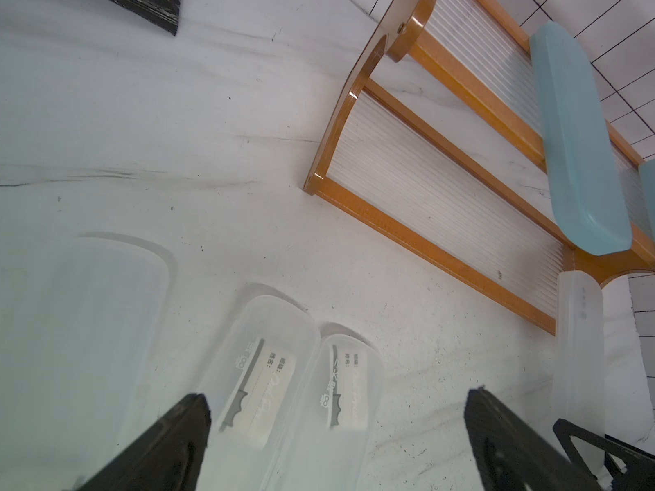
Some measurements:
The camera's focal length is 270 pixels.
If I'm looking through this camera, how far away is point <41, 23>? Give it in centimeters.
22.3cm
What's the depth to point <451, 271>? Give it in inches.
13.4in
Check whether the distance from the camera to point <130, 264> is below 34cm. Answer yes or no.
Yes
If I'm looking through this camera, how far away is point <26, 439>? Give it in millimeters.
164mm
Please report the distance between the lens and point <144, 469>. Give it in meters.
0.067m
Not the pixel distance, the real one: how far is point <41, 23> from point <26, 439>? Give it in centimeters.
28.8cm
